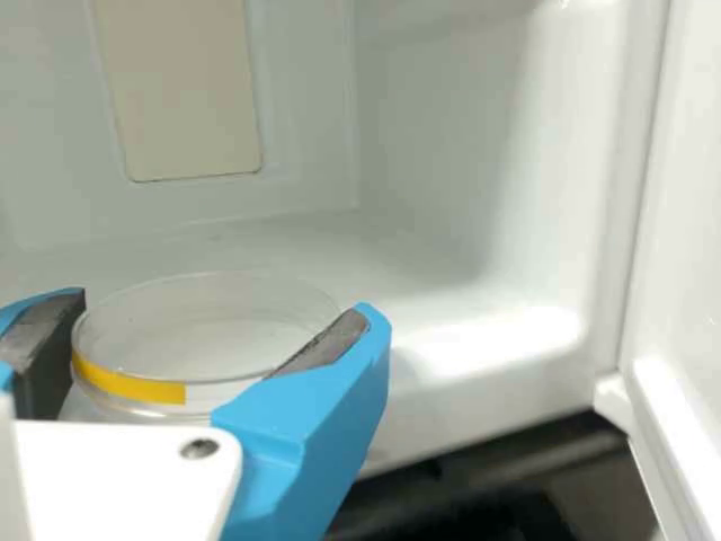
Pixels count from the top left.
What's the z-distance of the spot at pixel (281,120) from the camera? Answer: Estimated at 0.415 meters.
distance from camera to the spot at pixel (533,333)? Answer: Maybe 0.212 meters.
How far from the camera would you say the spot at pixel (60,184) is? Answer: The spot at pixel (60,184) sits about 0.388 meters away.
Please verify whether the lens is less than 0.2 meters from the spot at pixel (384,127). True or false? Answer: false
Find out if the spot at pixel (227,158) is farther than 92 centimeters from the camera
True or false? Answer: false
